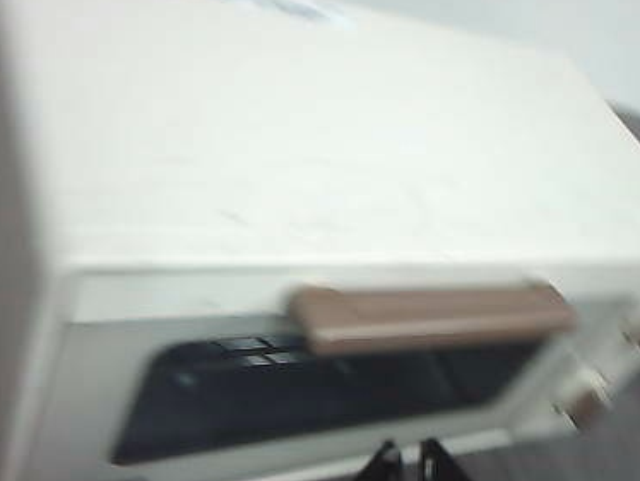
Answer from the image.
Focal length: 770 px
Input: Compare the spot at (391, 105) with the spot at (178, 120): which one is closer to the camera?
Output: spot at (178, 120)
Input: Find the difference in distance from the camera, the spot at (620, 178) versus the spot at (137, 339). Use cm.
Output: 14.2
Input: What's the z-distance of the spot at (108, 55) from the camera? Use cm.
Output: 32.3
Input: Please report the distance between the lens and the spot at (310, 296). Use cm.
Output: 28.3
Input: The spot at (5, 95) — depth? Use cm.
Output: 30.5
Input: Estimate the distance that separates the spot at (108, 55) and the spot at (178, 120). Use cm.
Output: 4.2
